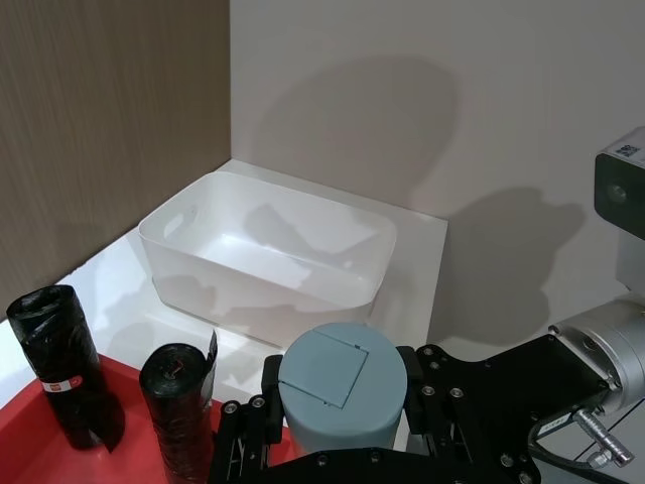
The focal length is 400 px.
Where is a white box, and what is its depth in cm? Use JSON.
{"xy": [269, 261], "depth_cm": 63.5}
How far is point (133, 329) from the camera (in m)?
0.502
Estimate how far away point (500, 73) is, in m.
0.619
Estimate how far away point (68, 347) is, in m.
0.318
